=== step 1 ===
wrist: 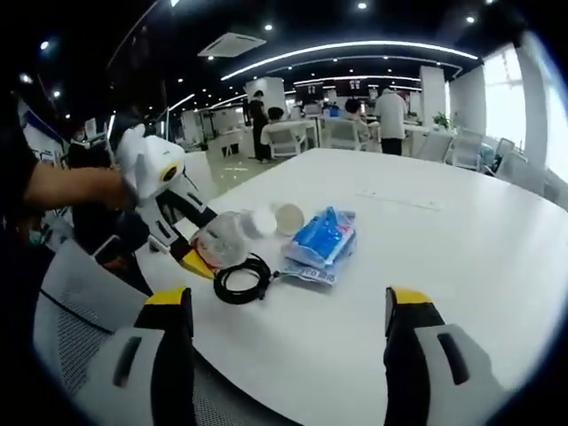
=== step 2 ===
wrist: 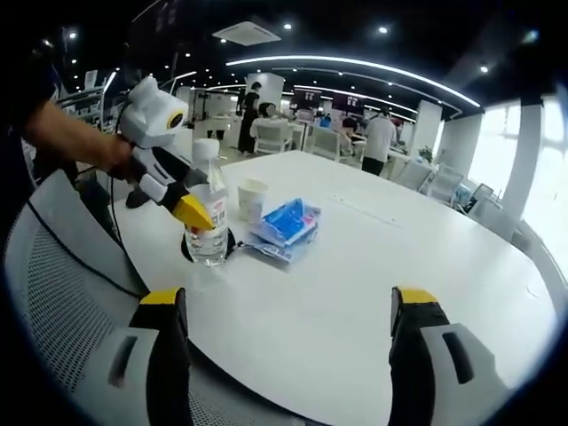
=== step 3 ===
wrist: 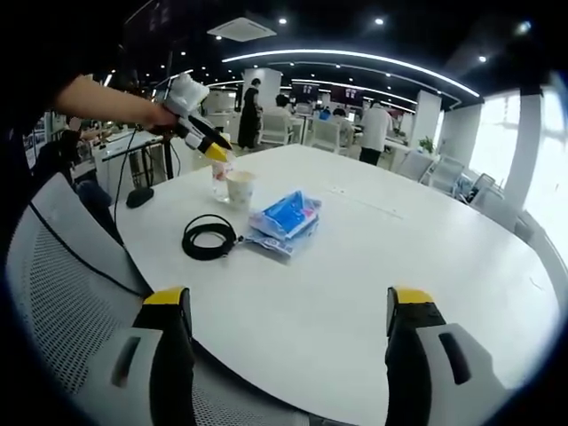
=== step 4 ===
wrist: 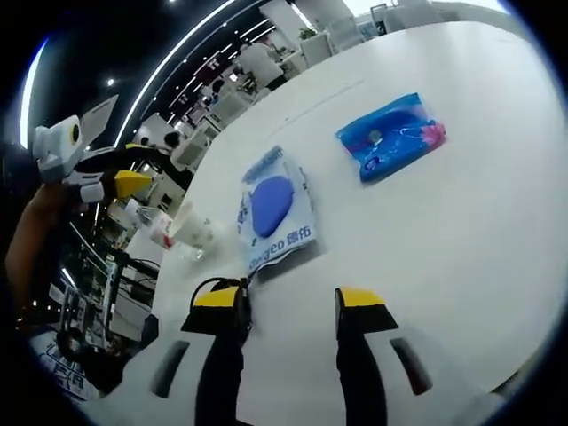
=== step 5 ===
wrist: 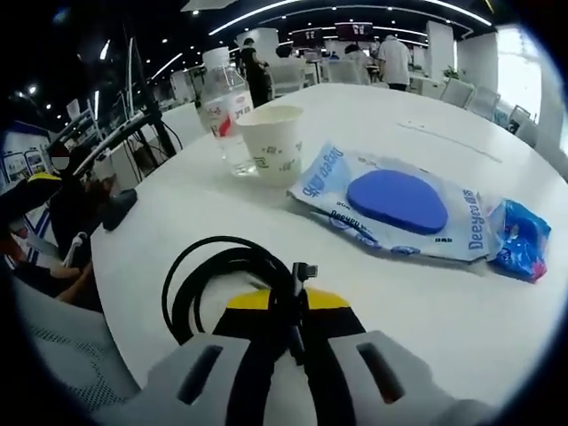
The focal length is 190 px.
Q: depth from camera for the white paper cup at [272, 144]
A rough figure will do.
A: Around 18 centimetres
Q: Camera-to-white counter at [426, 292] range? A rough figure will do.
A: Around 10 centimetres
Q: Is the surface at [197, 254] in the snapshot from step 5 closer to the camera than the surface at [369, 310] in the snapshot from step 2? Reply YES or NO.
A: YES
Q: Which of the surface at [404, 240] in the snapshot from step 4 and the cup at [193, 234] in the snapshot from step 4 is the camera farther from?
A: The cup at [193, 234] in the snapshot from step 4
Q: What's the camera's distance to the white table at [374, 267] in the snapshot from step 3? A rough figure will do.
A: Around 33 centimetres
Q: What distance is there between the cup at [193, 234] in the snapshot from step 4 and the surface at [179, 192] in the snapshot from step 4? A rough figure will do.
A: Around 448 centimetres
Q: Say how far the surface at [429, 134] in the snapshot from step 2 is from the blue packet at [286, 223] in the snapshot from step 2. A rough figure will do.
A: Around 570 centimetres
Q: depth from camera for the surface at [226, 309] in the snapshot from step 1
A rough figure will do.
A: Around 27 centimetres
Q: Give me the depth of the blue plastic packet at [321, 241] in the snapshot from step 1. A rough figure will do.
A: Around 34 centimetres
